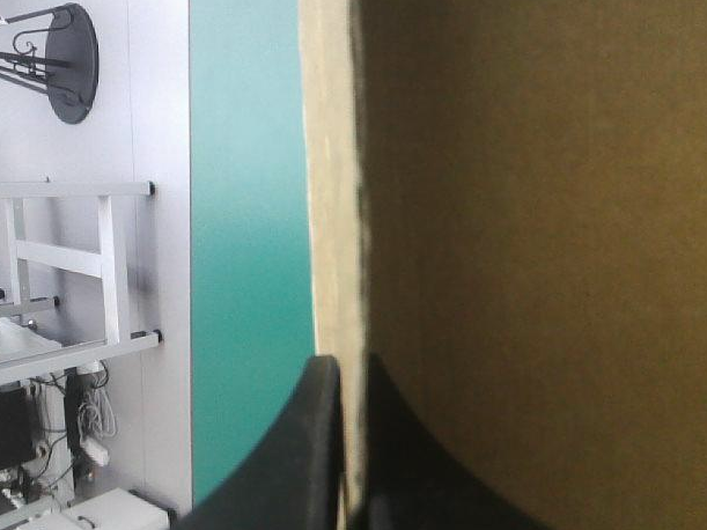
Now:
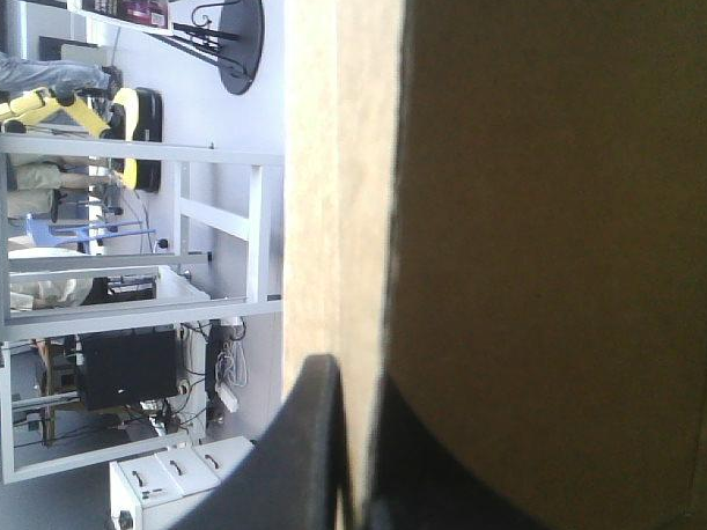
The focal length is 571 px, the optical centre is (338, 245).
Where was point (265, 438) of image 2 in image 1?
on the gripper
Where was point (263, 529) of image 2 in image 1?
on the gripper
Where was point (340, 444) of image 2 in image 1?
on the gripper
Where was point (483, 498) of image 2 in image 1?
on the gripper
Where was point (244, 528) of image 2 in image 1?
on the gripper
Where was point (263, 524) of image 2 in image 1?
on the gripper
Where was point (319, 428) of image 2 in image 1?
on the gripper
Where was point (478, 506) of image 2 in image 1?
on the gripper
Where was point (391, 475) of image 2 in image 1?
on the gripper
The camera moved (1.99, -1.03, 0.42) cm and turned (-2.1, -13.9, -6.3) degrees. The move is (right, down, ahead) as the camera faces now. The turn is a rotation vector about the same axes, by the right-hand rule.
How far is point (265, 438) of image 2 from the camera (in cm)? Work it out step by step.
In image 1: it moves with the camera, so can't triangulate
Depth by eye ≈ 8.5 cm
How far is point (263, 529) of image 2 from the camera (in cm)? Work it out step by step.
In image 1: it moves with the camera, so can't triangulate
Depth by eye ≈ 6.2 cm
